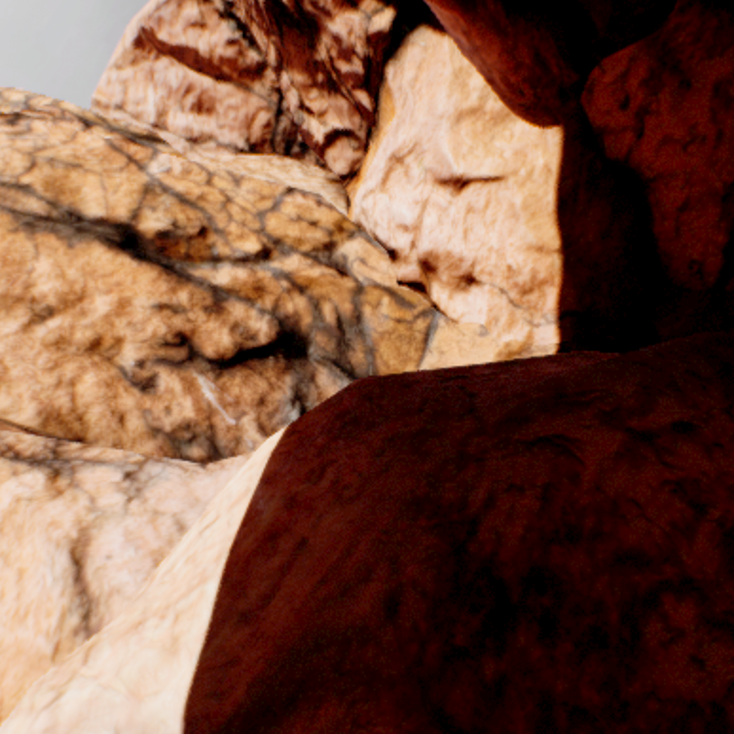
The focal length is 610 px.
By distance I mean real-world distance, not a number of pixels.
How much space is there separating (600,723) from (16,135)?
2049 cm

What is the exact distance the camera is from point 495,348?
1746 cm

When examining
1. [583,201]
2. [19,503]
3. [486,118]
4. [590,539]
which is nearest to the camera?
[590,539]

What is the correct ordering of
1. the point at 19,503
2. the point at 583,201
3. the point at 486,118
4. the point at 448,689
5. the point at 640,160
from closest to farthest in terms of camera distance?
the point at 448,689, the point at 19,503, the point at 640,160, the point at 583,201, the point at 486,118

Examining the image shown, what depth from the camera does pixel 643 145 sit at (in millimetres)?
15160

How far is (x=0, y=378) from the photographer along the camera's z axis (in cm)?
1306

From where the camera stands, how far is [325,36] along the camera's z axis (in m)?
20.8

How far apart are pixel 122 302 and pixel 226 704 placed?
15.1m

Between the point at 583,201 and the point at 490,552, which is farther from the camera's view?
the point at 583,201

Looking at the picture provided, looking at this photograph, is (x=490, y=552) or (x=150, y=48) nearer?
(x=490, y=552)

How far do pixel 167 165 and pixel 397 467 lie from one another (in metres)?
19.2

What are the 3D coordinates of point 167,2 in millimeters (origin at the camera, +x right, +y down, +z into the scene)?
(-10042, -18359, 30847)

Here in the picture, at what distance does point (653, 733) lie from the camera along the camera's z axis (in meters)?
2.00

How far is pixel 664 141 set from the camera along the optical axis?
48.2 feet

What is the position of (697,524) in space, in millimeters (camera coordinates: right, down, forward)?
(1224, 585, 2245)

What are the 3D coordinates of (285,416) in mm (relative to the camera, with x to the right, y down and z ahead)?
(-2130, 1304, 15882)

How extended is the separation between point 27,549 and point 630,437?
28.6 ft

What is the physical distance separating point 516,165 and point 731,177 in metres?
5.44

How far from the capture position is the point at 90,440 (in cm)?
1311

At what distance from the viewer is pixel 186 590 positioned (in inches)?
96.4

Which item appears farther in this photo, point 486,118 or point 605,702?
point 486,118

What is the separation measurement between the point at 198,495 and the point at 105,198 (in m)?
11.3

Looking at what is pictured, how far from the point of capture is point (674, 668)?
2122 millimetres
